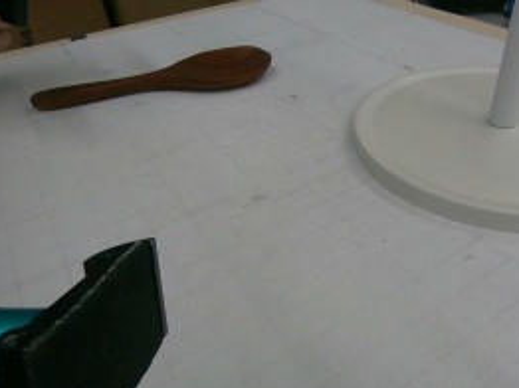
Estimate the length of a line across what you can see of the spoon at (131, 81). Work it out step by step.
True size ≈ 21.3 cm
Edge pixels: (32, 96), (269, 62)
Apparent size = √((269 − 32)² + (96 − 62)²) = 239 px
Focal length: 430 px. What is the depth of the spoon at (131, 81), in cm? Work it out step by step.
Distance = focal length × true size ÷ apparent size = 430 × 21.3 ÷ 239 = 38.3 cm
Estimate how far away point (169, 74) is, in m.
0.393
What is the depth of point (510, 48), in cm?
26.9
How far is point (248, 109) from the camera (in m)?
0.359
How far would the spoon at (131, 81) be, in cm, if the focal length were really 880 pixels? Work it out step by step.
Distance = focal length × true size ÷ apparent size = 880 × 21.3 ÷ 239 = 78.4 cm
